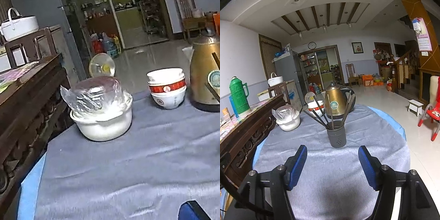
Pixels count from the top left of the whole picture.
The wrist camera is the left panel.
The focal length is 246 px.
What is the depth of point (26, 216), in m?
0.51
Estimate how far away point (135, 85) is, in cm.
276.9
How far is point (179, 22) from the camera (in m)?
4.14
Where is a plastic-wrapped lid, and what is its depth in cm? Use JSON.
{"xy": [101, 114], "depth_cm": 63.4}
